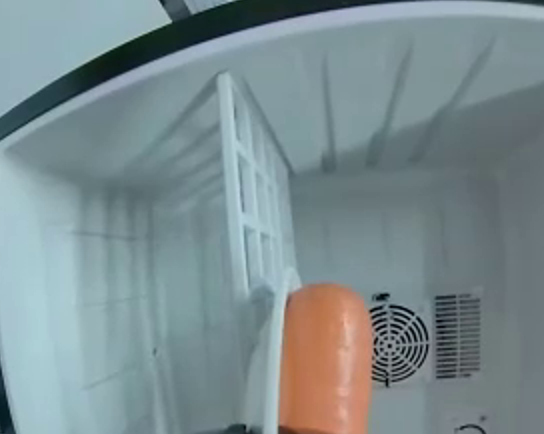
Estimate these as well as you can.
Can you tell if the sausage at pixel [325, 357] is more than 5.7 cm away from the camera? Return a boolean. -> True
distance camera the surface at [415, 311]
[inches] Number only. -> 11
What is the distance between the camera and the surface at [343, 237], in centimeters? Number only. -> 31
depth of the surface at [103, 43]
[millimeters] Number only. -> 342
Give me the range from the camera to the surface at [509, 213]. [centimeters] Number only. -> 27
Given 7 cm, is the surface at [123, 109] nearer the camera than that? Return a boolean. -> False
